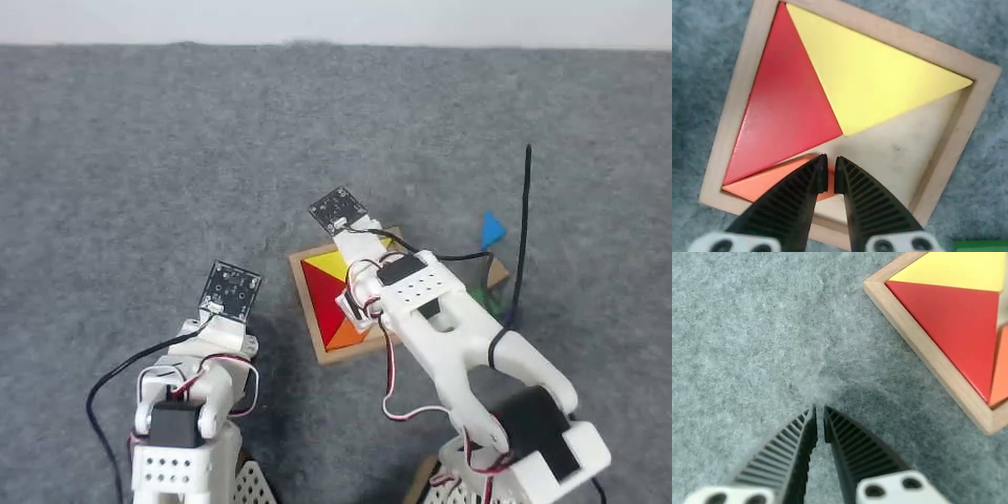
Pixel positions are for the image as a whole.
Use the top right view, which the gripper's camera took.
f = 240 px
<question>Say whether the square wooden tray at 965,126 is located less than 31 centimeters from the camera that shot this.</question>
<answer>Yes</answer>
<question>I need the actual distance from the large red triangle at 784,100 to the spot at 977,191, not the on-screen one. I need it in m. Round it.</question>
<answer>I get 0.12 meters.</answer>
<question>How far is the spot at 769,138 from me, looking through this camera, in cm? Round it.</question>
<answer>Maybe 12 centimeters.</answer>
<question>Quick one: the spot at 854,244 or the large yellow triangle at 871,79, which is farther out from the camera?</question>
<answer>Probably the large yellow triangle at 871,79.</answer>
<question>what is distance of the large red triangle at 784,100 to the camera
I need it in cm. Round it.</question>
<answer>12 centimeters.</answer>
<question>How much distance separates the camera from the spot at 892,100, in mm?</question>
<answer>The depth is 120 millimeters.</answer>
